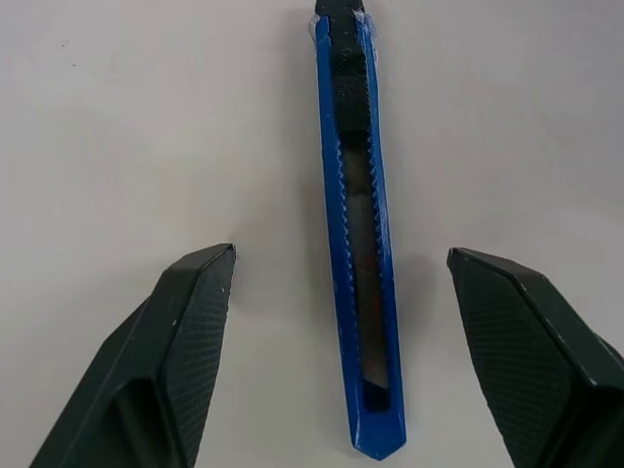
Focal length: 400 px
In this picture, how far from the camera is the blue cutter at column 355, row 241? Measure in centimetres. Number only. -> 10.0
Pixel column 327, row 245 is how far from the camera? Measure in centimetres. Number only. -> 9.8
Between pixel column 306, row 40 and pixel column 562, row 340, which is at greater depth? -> pixel column 306, row 40
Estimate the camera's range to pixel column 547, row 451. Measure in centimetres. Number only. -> 6.2
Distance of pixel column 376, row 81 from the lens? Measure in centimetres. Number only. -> 10.3
